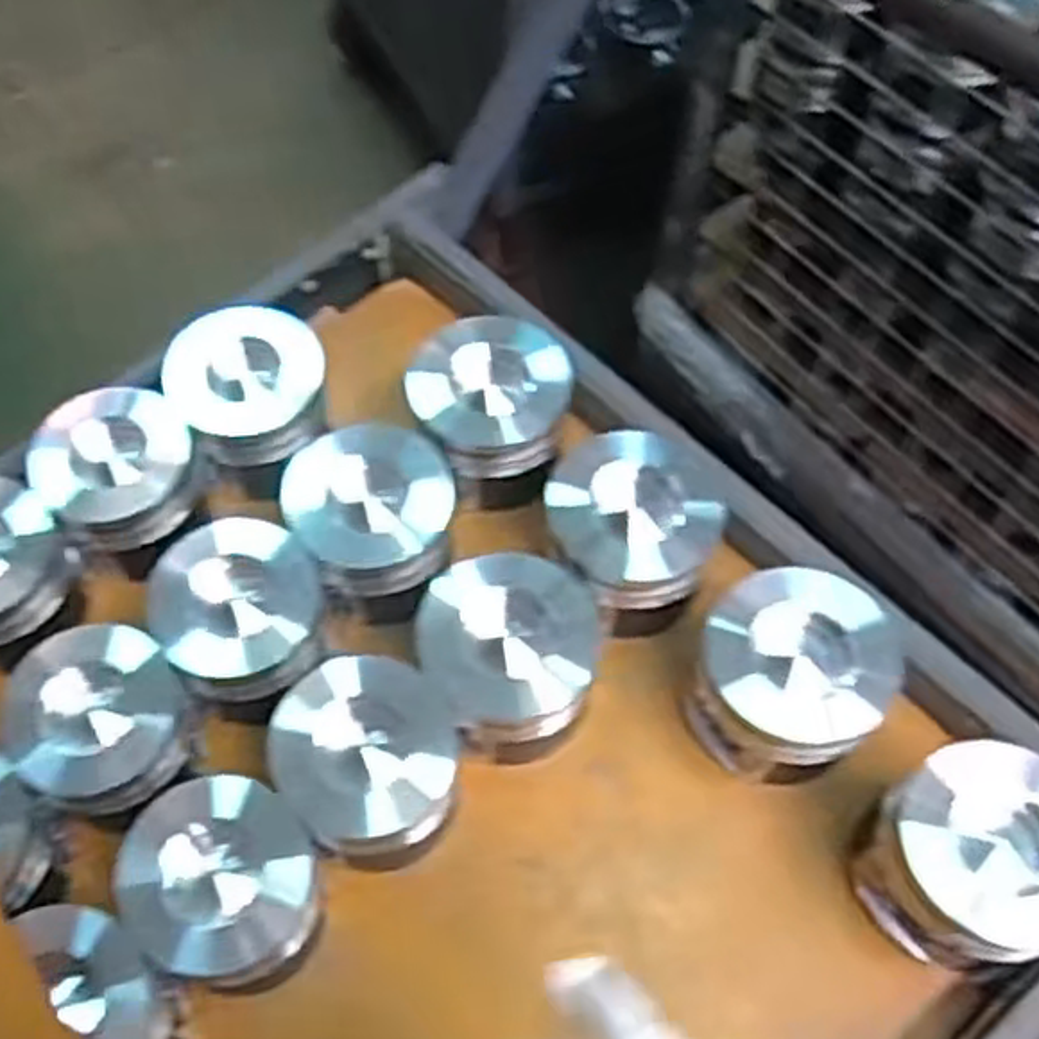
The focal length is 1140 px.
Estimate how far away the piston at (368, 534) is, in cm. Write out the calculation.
Edges: (373, 421), (373, 621)
Actual size ≈ 14.1 cm
Size in pixels = 621 - 421 = 200 px
Distance from the camera = focal length × actual size / size in pixels = 1140 × 14.1 / 200 = 80.4 cm
